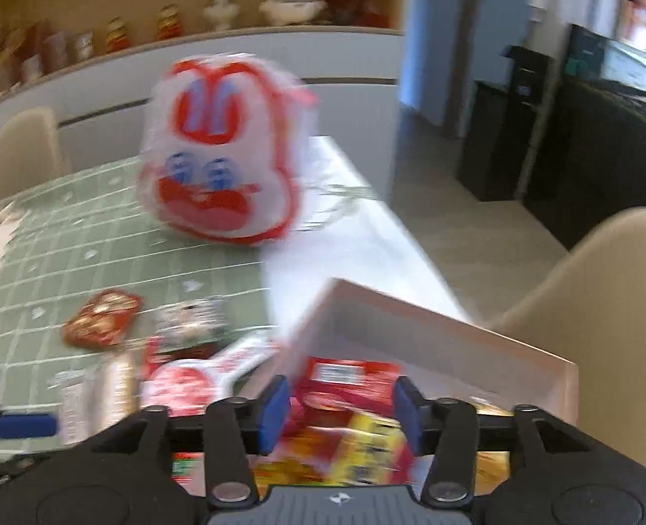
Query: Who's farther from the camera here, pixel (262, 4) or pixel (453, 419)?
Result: pixel (262, 4)
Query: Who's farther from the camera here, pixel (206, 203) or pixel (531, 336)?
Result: pixel (531, 336)
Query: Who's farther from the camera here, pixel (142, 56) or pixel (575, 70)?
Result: pixel (575, 70)
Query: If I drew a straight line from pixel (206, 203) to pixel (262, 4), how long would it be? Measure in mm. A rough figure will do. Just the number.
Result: 1157
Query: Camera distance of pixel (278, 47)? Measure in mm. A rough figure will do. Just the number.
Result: 1100
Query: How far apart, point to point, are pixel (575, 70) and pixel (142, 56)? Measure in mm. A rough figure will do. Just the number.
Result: 2031
